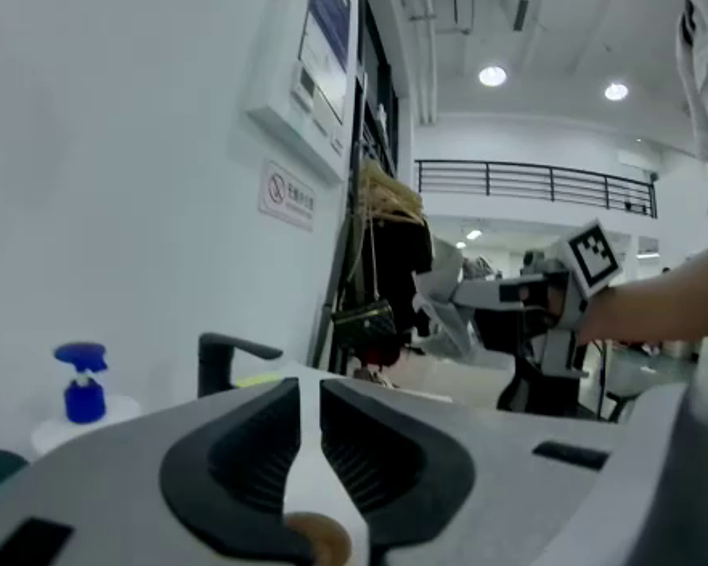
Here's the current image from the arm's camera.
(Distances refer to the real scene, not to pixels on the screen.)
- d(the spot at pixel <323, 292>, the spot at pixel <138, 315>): 0.620 m.
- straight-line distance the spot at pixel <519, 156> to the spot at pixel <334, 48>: 7.281 m.
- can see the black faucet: Yes.
